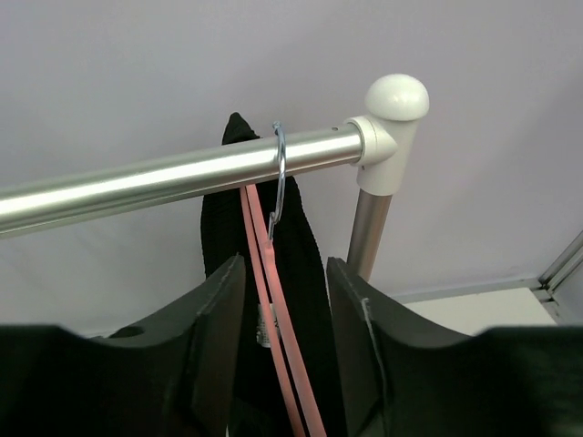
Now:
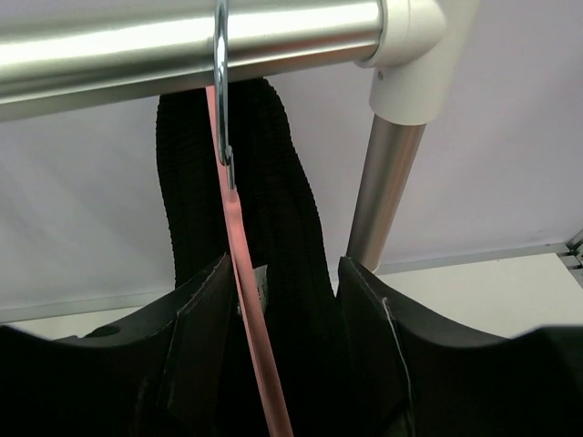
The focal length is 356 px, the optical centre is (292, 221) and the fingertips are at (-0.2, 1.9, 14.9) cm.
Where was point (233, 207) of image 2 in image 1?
[269, 251]
